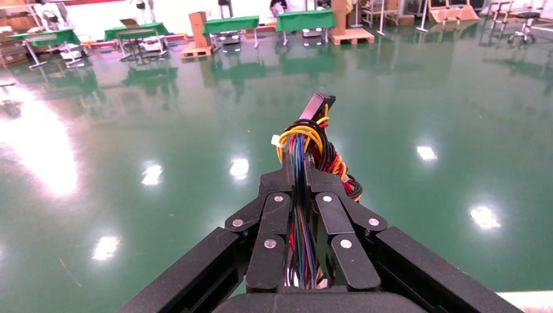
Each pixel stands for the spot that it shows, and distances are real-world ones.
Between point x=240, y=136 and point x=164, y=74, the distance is 2.7 m.
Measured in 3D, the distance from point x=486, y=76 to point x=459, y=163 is 2.4 m.
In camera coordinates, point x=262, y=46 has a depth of 6.0 m.
